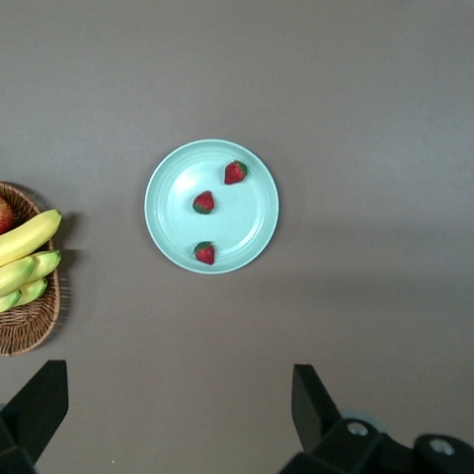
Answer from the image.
- finger alignment to the plate at (239, 226): Right: 2.5 inches; up: 1.9 inches.
- the red strawberry at (204, 251) gripper-relative location: Right: 0.4 inches; up: 0.4 inches; forward: 16.2 inches.
- the plate at (239, 226) camera range: 23.2 inches.
